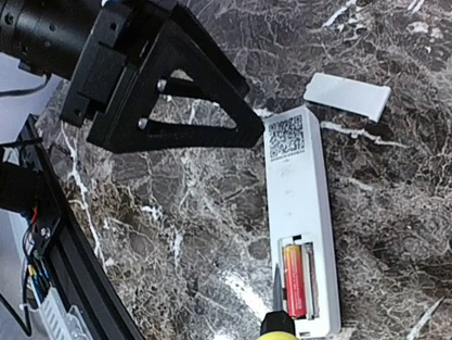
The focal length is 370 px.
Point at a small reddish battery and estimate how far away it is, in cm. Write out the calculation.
Location: (293, 263)
Endpoints: (291, 244), (297, 318)
Apparent size = sqrt((297 - 291)^2 + (318 - 244)^2) = 74 px
Physical size: about 4.4 cm
Depth = focal length * physical size / apparent size = 370 * 4.4 / 74 = 22.0 cm
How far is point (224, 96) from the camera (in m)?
0.175
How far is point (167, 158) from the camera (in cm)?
32.6
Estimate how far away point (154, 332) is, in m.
0.290
